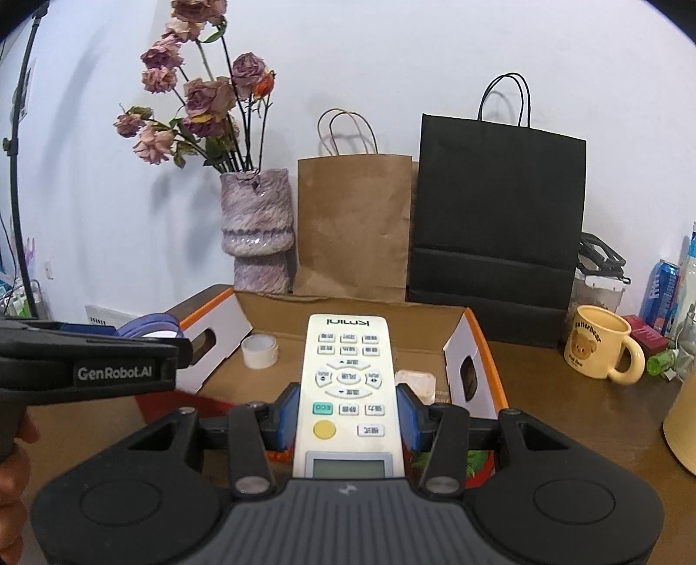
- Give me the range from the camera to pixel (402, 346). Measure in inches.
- 17 inches.
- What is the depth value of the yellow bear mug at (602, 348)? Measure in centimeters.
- 33 centimeters.
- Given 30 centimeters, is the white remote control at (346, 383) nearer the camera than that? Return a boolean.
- True
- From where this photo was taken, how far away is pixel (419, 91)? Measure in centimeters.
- 44 centimeters.
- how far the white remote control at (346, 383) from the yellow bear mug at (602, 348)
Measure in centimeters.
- 39 centimeters.
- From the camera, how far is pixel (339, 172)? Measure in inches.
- 19 inches.
